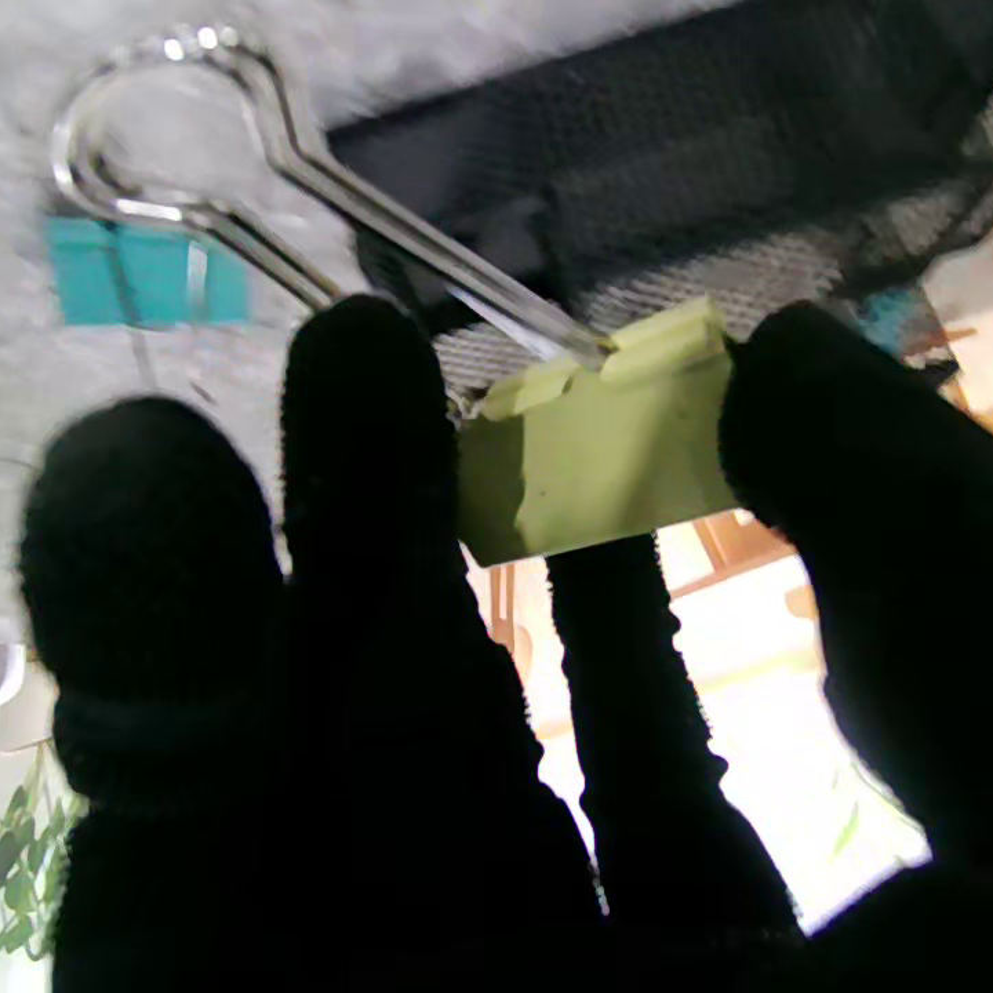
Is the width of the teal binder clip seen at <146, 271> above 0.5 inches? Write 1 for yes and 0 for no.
1
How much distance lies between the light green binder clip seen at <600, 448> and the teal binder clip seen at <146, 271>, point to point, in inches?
6.5
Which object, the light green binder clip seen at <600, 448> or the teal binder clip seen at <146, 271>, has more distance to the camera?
teal binder clip
